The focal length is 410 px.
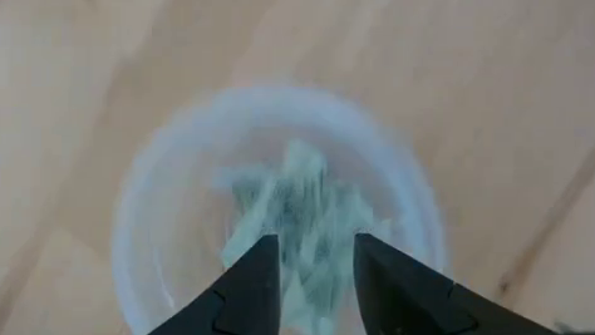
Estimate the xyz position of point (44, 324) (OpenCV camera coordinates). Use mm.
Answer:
(-131, 81, 200)

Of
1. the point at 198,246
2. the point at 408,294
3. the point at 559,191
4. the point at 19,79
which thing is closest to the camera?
the point at 408,294

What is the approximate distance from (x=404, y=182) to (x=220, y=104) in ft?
0.277

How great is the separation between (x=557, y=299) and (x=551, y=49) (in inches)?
3.58

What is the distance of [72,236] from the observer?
0.642ft

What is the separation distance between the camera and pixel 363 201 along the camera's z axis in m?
0.160

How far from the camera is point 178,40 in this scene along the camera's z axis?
18.2 cm

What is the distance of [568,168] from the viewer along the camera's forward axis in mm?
151

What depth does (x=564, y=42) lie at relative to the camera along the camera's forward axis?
0.150 m

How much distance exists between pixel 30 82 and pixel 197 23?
9.6 centimetres

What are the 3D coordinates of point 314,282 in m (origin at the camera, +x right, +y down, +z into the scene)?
(0.006, 0.045, 0.159)

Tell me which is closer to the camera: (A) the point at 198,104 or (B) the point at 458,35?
(B) the point at 458,35

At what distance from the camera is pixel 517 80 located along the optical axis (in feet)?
0.504

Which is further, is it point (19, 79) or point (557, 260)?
point (19, 79)

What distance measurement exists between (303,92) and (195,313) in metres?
0.121

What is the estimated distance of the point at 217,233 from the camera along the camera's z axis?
173 mm

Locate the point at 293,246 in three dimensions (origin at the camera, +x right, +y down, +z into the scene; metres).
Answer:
(-0.002, 0.031, 0.159)

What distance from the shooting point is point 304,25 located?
170mm

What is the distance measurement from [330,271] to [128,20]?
0.480 ft

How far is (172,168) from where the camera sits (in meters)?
0.181

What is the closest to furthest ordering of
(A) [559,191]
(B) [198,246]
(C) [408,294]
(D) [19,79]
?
(C) [408,294] < (A) [559,191] < (B) [198,246] < (D) [19,79]

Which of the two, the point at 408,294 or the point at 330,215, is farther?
the point at 330,215

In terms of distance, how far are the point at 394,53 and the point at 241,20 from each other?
66 millimetres
